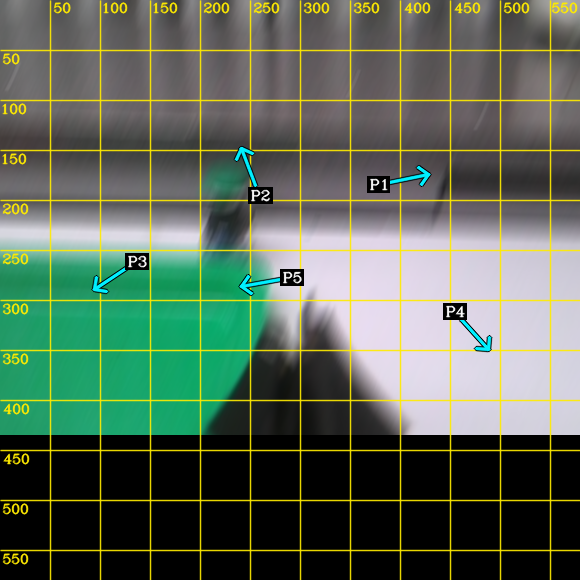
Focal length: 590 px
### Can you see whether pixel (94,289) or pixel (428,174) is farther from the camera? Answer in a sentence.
Of pixel (94,289) and pixel (428,174), the one sitting further away is pixel (428,174).

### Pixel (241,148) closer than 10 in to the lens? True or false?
False.

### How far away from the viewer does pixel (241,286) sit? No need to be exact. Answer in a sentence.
The distance between the lens and pixel (241,286) is 17 in.

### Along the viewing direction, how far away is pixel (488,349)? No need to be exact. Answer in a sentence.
The camera sees pixel (488,349) at a depth of 16 in.

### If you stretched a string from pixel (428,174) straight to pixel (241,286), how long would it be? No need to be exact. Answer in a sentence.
The straight-line distance between pixel (428,174) and pixel (241,286) is 8 in.

